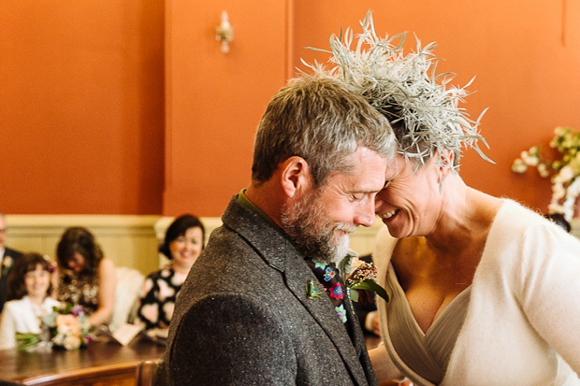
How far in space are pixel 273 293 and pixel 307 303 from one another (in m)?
0.10

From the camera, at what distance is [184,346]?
129 centimetres

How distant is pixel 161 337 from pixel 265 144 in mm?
3335

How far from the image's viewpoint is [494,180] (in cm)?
610

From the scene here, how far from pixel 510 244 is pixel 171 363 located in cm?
70

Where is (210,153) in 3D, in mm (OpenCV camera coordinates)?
(-552, -274, 5981)

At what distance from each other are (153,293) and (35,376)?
133cm

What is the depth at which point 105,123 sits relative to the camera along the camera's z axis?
21.3 ft

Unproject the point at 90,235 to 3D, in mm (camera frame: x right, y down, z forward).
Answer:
(-1303, 280, 5700)

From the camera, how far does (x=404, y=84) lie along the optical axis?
166cm

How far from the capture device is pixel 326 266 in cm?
151

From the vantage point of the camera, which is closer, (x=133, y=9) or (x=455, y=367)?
(x=455, y=367)

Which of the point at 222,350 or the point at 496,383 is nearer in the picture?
the point at 222,350

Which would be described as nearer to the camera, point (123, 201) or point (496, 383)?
point (496, 383)

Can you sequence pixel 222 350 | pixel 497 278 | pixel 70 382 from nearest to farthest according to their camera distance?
pixel 222 350
pixel 497 278
pixel 70 382

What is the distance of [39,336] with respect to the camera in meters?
4.38

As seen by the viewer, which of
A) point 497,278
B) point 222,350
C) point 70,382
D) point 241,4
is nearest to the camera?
point 222,350

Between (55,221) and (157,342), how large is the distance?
7.39ft

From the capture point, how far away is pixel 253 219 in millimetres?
1448

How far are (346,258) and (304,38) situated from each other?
14.8 feet

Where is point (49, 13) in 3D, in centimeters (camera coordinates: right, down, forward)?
(-177, -133, 648)

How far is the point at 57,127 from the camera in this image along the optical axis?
650 cm

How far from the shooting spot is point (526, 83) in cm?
612
